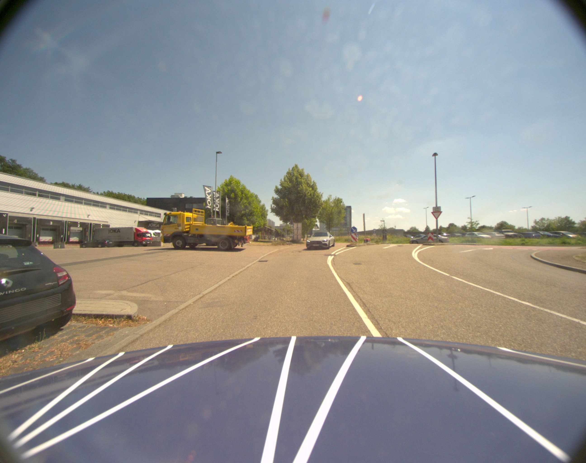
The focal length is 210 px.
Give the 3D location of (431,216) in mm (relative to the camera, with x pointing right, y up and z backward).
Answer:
(12234, 1501, -18286)

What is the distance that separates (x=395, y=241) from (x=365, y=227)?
69.9 feet

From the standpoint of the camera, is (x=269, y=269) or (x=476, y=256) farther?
(x=476, y=256)

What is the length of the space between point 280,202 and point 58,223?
35.1 metres

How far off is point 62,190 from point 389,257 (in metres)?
47.8

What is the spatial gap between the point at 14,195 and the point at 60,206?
5192mm

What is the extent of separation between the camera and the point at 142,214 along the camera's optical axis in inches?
1931

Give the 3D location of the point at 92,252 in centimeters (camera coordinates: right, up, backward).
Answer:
(-1499, -140, -1528)

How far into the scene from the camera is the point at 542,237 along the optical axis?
1266 inches

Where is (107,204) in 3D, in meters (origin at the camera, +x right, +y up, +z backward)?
(-36.54, 5.69, -40.26)

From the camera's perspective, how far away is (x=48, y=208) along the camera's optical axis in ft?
101

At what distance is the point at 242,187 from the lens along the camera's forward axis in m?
36.4

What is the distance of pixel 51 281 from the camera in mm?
3060

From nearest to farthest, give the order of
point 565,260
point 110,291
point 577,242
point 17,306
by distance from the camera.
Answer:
1. point 17,306
2. point 110,291
3. point 565,260
4. point 577,242

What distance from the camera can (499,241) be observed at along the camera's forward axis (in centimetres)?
3012

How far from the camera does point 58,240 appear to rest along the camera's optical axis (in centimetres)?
3219

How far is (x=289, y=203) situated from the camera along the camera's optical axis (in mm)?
26483

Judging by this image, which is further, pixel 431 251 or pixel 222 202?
pixel 222 202

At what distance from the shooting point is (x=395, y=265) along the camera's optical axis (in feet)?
30.1

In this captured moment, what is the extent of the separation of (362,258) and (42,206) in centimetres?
4496

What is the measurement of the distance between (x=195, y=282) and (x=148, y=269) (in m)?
3.26

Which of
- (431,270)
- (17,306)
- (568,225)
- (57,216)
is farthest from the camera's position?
(568,225)

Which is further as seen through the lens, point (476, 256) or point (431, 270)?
point (476, 256)
